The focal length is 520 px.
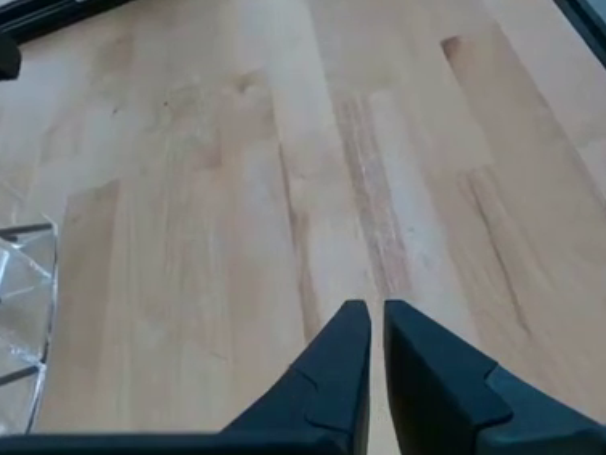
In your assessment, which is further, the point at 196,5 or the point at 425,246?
the point at 196,5

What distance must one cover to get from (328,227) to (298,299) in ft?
0.175

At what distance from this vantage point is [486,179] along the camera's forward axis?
32.3 cm

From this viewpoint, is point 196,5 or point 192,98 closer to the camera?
point 192,98

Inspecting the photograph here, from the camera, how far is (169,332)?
0.335 meters

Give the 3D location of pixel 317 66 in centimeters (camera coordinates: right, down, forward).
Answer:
(1.3, -13.5, 43.7)

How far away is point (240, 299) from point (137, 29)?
0.377 metres

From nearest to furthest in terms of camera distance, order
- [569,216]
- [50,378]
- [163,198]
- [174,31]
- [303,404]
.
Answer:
[303,404] → [569,216] → [50,378] → [163,198] → [174,31]

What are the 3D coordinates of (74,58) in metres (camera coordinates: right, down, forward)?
(-0.249, -0.184, 0.574)

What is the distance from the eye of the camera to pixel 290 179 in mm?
376

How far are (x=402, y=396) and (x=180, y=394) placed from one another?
0.808 ft

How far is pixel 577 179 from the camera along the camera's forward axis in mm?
303

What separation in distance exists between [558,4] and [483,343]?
28.4cm

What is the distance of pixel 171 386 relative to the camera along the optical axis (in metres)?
0.313

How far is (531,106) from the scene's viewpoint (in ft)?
1.127

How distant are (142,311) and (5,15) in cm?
51.5

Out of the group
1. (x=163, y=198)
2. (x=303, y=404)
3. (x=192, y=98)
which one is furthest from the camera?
(x=192, y=98)

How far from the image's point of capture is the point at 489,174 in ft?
1.065

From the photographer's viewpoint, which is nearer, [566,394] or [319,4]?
[566,394]

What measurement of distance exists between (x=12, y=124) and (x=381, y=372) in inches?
18.37

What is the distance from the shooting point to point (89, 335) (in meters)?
0.355

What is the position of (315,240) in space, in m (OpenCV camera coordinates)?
(0.009, 0.008, 0.338)

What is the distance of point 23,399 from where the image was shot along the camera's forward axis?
342 millimetres
